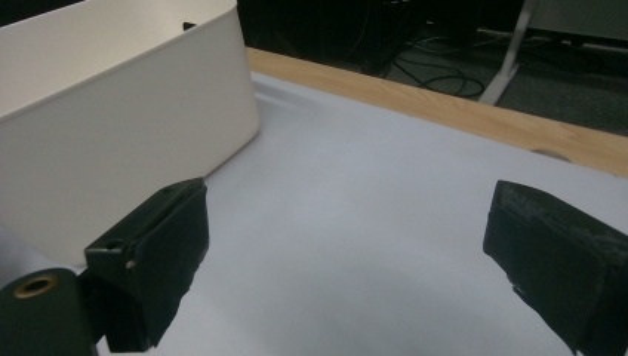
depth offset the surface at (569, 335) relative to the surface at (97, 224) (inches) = -7.7
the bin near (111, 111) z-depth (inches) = 9.1
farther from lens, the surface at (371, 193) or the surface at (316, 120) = surface at (316, 120)
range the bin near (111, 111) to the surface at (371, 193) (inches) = 8.9
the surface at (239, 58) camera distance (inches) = 12.1
